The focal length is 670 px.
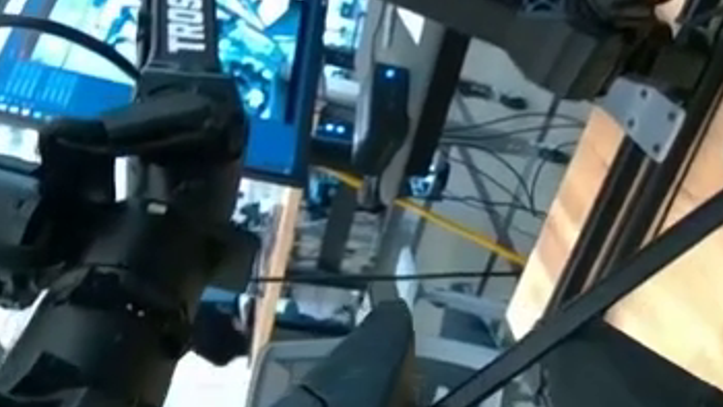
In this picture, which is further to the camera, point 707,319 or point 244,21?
point 244,21

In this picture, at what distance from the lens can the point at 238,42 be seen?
1008mm

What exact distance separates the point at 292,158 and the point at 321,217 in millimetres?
2630

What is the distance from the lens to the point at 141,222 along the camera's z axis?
11.86 inches

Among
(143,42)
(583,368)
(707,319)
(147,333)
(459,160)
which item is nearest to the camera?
(583,368)

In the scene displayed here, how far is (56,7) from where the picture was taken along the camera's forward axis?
3.117 feet

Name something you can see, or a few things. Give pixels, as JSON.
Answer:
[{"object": "thin dark zip tie", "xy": [637, 257]}]

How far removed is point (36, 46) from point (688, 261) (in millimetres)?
822

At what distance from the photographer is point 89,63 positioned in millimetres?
918

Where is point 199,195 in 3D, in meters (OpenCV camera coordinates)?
(-0.075, -0.004, 0.324)

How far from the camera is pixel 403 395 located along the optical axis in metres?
0.077

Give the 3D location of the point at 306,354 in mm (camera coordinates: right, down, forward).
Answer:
(-133, 381, 1708)

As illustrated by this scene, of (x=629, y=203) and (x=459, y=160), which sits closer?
(x=629, y=203)

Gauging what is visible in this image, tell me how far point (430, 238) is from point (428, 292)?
152.8 centimetres

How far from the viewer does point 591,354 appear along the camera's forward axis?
85 millimetres

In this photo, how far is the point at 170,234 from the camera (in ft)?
0.987

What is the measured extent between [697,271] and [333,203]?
300.4cm

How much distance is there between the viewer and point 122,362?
24.8 centimetres
